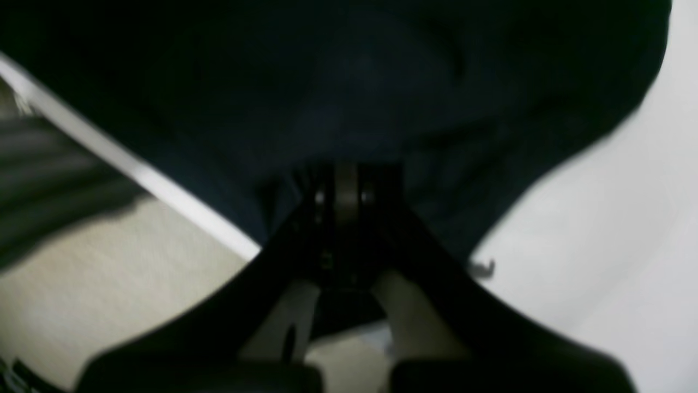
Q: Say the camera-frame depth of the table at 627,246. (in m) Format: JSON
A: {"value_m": 0.231}
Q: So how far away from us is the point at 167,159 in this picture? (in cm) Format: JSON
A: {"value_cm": 18.7}
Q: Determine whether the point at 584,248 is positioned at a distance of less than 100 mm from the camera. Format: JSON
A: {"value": false}
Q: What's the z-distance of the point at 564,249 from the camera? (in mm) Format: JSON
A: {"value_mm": 232}
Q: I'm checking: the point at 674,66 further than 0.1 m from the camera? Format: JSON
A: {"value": true}
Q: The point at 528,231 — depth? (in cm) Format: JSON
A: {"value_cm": 22.6}
